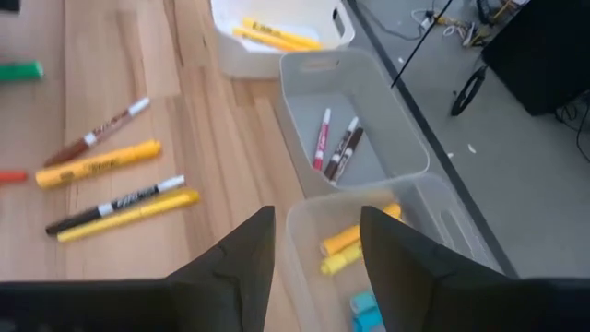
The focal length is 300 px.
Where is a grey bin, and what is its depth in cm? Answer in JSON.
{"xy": [333, 79], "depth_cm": 44.2}
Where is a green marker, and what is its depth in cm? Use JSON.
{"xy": [25, 70], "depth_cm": 35.8}
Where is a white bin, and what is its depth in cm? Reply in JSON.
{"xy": [316, 18], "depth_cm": 51.0}
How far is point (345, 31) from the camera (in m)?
0.449
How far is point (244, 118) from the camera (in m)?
0.411
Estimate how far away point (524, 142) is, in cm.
183.9
